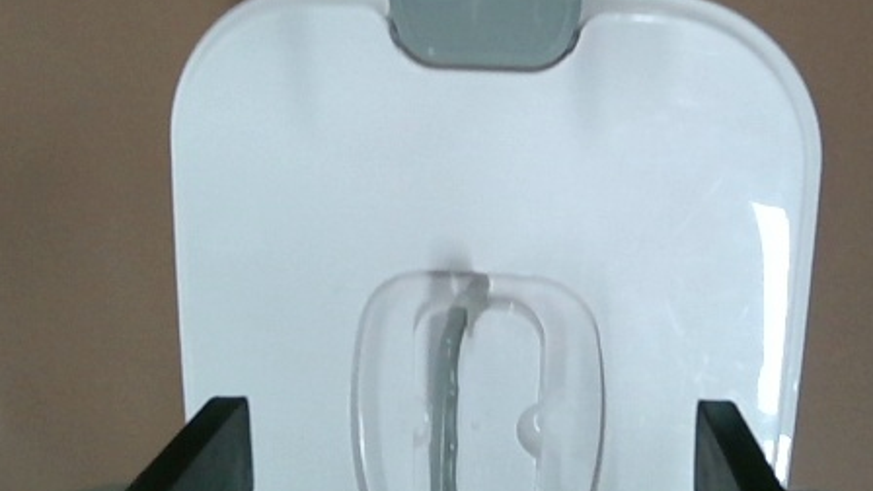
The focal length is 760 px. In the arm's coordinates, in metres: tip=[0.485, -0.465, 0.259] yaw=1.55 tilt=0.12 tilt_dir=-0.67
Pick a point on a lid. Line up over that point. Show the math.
Lid: at (472, 273)
Where the gripper would land: (515, 268)
Error right in the picture ≈ -0.016 m
Error up in the picture ≈ -0.002 m
Picture right, in the arm's axes = (cos(yaw), sin(yaw)) = (cos(1.55), sin(1.55)) = (0.021, 1.000)
Picture up, in the arm's axes = (-sin(yaw), cos(yaw)) = (-1.000, 0.021)
Move = error right * picture right + error up * picture up = -0.016 * (0.021, 1.000) + (-0.002) * (-1.000, 0.021) = (0.002, -0.016) m
Goal = tip + move = (0.485, -0.465) + (0.002, -0.016) = (0.487, -0.481) m
Length of the move = sqrt(0.002^2 + (-0.016)^2) = 0.016 m
Lined up to begin with (within 0.02 m)? 0.016 < 0.02, so yes
